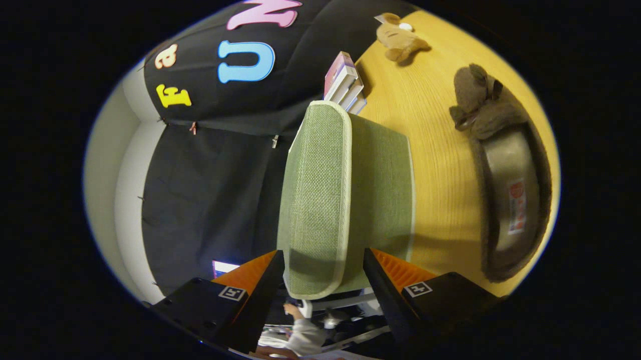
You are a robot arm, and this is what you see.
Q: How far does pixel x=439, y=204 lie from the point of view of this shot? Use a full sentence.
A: In camera coordinates, pixel x=439, y=204 has a depth of 188 mm.
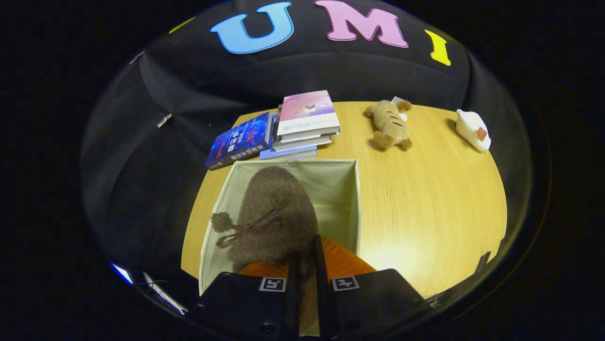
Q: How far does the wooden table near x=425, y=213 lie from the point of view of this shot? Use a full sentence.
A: In camera coordinates, the wooden table near x=425, y=213 has a depth of 273 mm.
